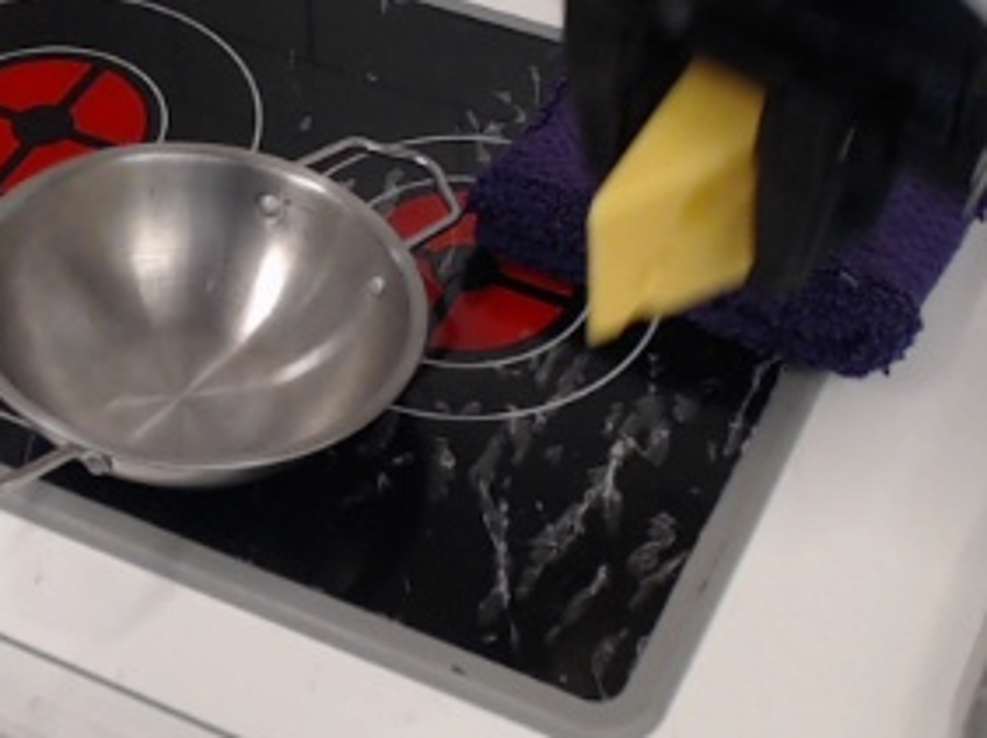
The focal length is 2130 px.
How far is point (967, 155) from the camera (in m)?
0.347
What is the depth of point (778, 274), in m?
0.386
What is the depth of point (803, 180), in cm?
36.5
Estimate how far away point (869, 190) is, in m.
0.389
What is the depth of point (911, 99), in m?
0.358
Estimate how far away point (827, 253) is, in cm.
39.6
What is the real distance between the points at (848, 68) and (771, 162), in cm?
2.3
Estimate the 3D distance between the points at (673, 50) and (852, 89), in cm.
5.6
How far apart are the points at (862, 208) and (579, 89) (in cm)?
5.7
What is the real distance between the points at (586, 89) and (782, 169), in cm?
4.7
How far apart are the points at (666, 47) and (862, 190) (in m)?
0.045
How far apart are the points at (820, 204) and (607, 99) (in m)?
0.049
